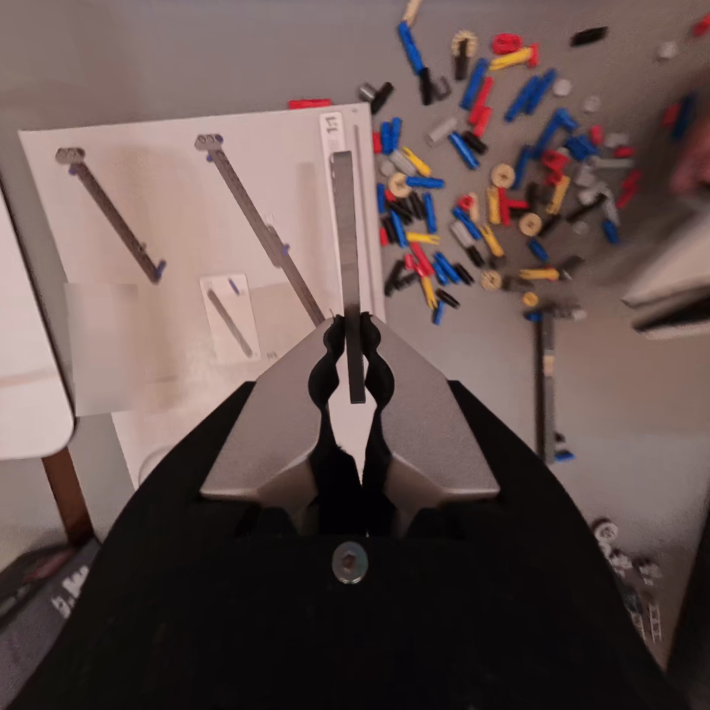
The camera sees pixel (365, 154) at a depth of 0.17 m.
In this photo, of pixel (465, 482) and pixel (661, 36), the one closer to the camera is pixel (465, 482).
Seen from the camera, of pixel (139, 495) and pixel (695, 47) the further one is pixel (695, 47).
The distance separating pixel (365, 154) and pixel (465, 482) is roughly 0.18 m.
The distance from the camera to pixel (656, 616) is 0.27 m.
